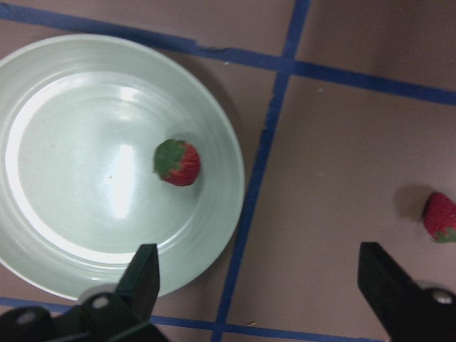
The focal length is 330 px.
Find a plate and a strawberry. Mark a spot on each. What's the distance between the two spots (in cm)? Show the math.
Plate: at (90, 102), depth ~ 22.7 cm
Strawberry: at (176, 158), depth ~ 21.8 cm
Offset across the image ~ 7.1 cm
Depth offset = 22.7 - 21.8 = 0.9 cm
Distance = sqrt(offset across the image**2 + depth offset**2) = sqrt(7.1**2 + 0.9**2) = 7.2 cm
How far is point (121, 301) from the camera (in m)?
0.101
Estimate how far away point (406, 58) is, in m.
0.231
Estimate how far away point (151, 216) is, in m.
0.259
